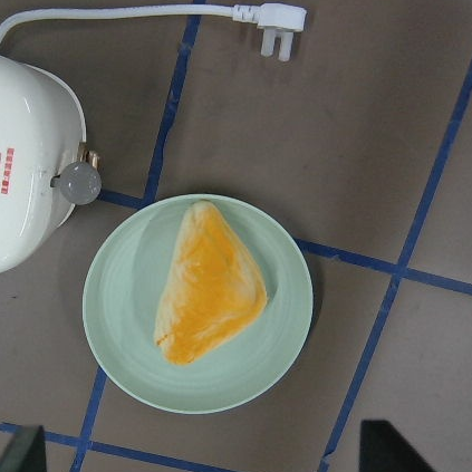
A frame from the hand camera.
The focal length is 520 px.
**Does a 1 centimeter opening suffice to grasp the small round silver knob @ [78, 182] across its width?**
no

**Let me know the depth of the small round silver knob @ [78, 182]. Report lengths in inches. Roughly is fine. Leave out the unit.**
12

